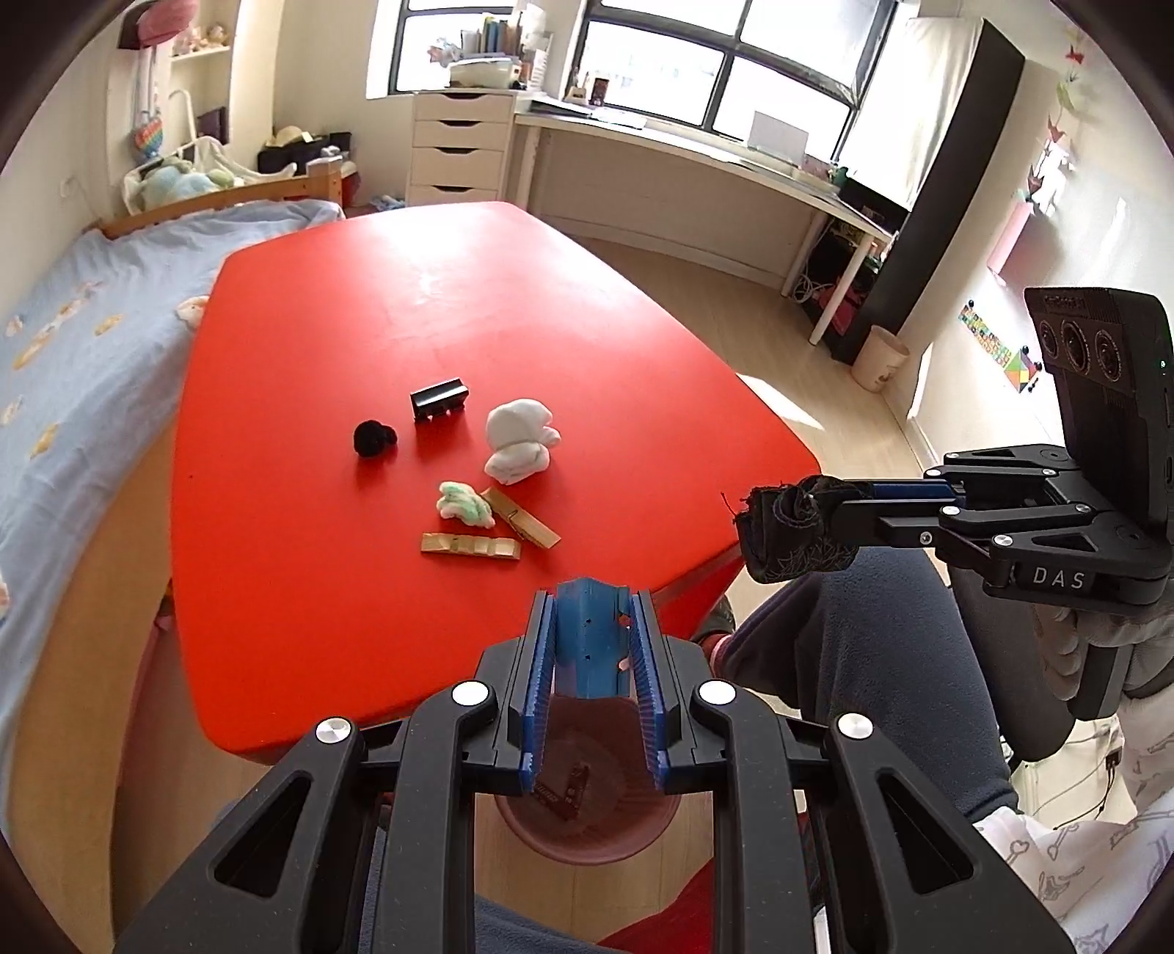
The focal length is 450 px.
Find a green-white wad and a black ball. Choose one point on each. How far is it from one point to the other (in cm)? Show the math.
Green-white wad: at (461, 502), depth ≈ 26.0 cm
Black ball: at (373, 437), depth ≈ 27.7 cm
Difference across the image ≈ 8.2 cm
Depth difference = 27.7 - 26.0 = 1.7 cm
Straight-line distance = √(difference across the image² + depth difference²) = √(8.2² + 1.7²) = 8.4 cm
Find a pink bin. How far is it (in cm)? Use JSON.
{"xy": [587, 815], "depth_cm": 52.8}
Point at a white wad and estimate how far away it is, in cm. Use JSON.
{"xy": [518, 448], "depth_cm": 27.9}
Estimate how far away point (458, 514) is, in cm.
26.3
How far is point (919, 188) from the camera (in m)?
1.008
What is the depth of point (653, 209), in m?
1.757
